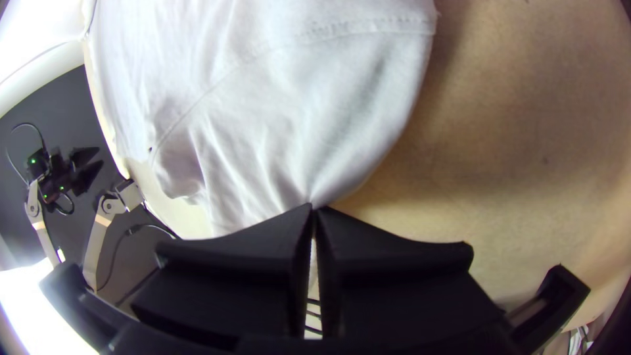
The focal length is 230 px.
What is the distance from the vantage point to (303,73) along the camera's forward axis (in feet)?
0.268

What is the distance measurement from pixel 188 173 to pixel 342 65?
0.140 m

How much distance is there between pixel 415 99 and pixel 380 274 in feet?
0.181

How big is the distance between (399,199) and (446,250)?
0.057 meters

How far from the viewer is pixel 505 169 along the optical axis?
63mm

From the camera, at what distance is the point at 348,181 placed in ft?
0.310

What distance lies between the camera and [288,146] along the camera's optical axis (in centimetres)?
10.4

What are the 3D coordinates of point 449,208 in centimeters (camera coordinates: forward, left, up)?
(8.3, -5.8, -2.5)

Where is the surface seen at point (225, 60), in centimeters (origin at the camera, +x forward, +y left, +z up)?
(9.9, 4.3, 4.4)

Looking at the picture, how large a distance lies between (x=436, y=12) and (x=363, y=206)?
87 millimetres

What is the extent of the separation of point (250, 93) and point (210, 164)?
0.065 m

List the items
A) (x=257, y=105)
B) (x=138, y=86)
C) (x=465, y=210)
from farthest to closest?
(x=138, y=86) → (x=257, y=105) → (x=465, y=210)

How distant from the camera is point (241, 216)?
15.2cm

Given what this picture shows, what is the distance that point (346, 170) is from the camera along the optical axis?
9.2 cm

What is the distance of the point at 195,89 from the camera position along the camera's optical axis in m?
0.120

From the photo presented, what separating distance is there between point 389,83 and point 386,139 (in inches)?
0.82

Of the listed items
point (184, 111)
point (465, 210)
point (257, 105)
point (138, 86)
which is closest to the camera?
point (465, 210)

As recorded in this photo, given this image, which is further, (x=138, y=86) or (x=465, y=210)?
(x=138, y=86)

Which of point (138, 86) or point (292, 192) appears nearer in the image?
point (292, 192)

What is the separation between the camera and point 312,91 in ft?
0.275

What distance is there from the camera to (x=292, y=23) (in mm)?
71

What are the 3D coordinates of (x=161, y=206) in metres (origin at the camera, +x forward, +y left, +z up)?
(0.348, 0.291, -0.108)

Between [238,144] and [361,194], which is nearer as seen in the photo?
[361,194]
